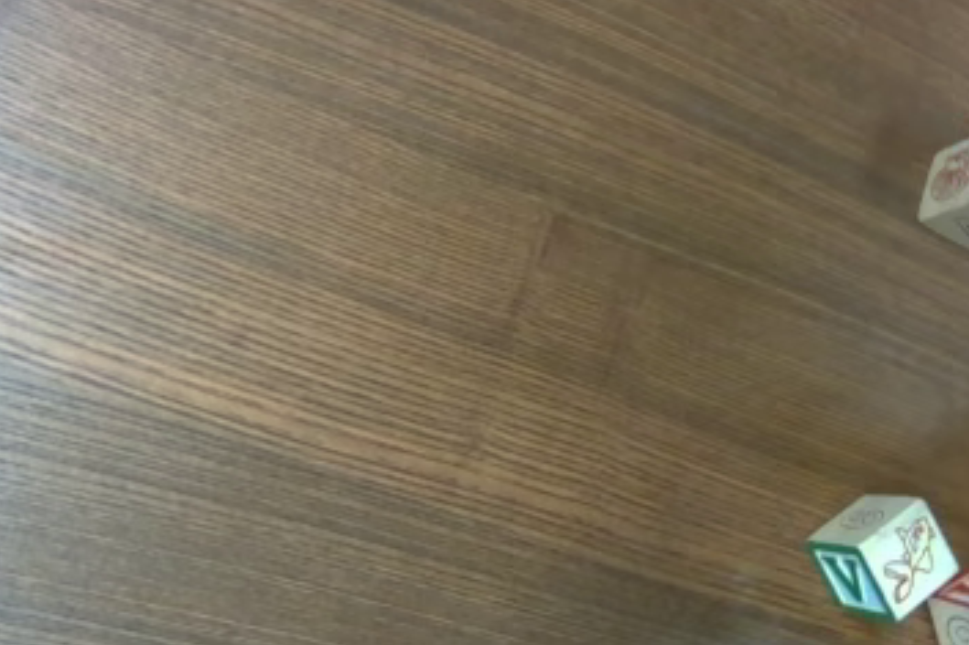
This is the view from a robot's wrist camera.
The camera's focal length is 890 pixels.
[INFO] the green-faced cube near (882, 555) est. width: 0.04 meters.
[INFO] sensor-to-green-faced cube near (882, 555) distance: 0.28 meters.
